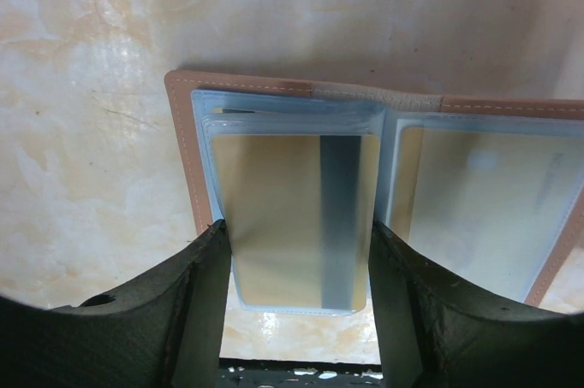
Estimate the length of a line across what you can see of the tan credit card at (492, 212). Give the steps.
Real span ≈ 6.1 cm
Opposite edges: (393, 201), (564, 220)
Span in the image = sqrt((564 - 393)^2 + (220 - 201)^2) = 172 px
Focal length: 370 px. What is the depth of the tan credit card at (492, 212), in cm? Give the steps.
Distance from the camera = focal length * real span / span in the image = 370 * 6.1 / 172 = 13.1 cm
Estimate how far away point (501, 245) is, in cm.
14.1
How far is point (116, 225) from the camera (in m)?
0.18
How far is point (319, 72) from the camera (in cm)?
14.7
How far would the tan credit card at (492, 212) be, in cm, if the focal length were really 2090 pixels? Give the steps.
Distance from the camera = focal length * real span / span in the image = 2090 * 6.1 / 172 = 74.1 cm
